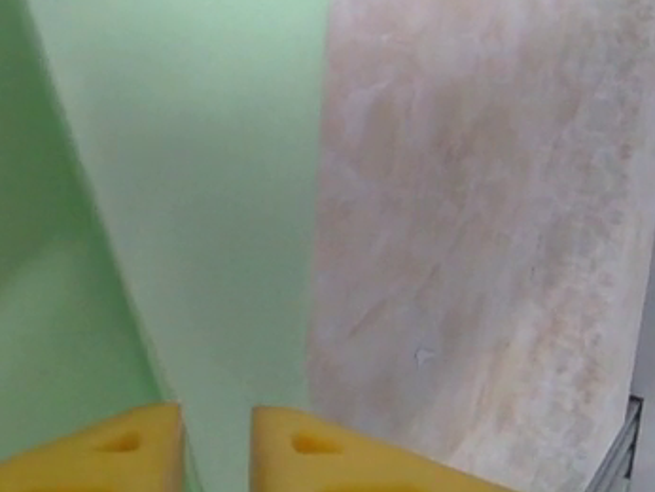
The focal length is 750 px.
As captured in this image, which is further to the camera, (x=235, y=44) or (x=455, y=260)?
(x=455, y=260)

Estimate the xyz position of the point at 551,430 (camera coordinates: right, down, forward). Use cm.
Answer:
(12.3, 10.1, 45.0)

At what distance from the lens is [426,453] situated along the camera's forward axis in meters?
0.285

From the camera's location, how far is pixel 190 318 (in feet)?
0.490

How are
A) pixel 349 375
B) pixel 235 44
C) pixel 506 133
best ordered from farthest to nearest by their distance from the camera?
pixel 506 133 → pixel 349 375 → pixel 235 44

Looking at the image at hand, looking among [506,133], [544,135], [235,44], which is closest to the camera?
[235,44]

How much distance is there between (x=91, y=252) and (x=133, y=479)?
0.058 metres

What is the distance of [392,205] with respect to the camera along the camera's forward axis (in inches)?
8.58

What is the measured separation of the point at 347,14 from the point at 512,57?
12.0cm

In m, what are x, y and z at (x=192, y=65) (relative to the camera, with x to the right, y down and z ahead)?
(-0.025, -0.033, 0.133)

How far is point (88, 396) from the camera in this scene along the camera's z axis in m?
0.129

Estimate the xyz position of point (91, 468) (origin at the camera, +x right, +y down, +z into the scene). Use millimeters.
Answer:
(-23, 22, 73)

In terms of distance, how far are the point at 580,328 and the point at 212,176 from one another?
363 millimetres

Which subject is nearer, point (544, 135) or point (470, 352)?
point (470, 352)

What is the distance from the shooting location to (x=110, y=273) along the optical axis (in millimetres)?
128

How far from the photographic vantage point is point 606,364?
1.827 ft

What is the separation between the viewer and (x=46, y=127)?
10.8cm

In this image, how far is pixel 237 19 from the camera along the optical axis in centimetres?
14.1

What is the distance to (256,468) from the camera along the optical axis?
88 millimetres

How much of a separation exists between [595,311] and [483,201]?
0.241 metres

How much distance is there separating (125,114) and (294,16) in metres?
0.052

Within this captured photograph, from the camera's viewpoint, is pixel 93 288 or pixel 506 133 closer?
pixel 93 288

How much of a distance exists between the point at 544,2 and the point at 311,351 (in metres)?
0.182
